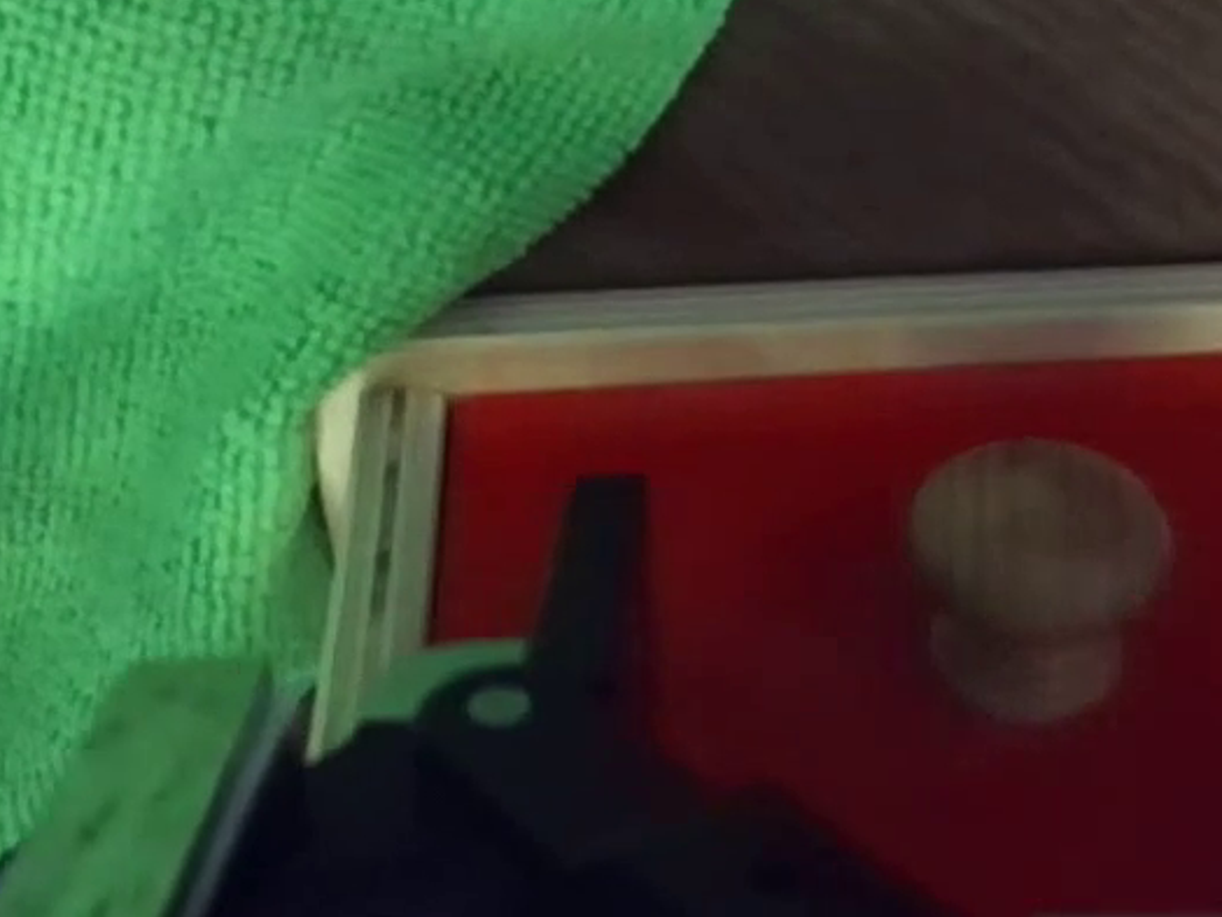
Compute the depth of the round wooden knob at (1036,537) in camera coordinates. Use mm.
~160 mm
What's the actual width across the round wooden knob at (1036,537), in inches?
~0.9 in
